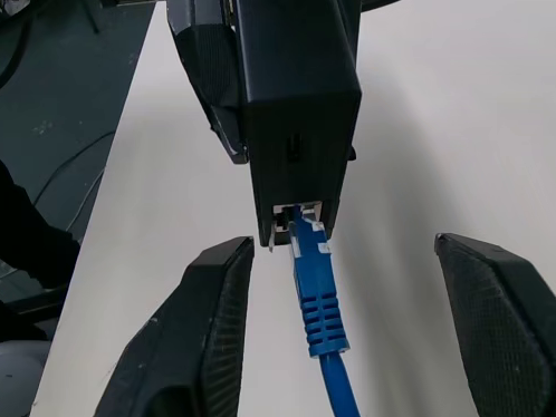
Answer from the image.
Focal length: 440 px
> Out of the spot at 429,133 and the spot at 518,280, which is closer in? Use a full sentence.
Between the spot at 429,133 and the spot at 518,280, the one more in the foreground is the spot at 518,280.
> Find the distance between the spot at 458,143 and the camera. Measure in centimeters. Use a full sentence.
The spot at 458,143 lies at roughly 26.6 cm from the camera.
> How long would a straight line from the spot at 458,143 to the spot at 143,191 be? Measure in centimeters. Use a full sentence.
The distance from the spot at 458,143 to the spot at 143,191 is 20.7 cm.
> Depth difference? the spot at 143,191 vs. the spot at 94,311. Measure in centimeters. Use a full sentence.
How much farther the spot at 143,191 is than the spot at 94,311 from the camera: 4.9 cm.
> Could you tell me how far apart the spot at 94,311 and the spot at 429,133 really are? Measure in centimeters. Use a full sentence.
The vector from the spot at 94,311 to the spot at 429,133 has a length of 22.8 cm.
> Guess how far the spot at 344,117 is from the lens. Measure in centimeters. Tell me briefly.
The spot at 344,117 sits 7.9 cm from the camera.
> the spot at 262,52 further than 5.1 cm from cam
Yes
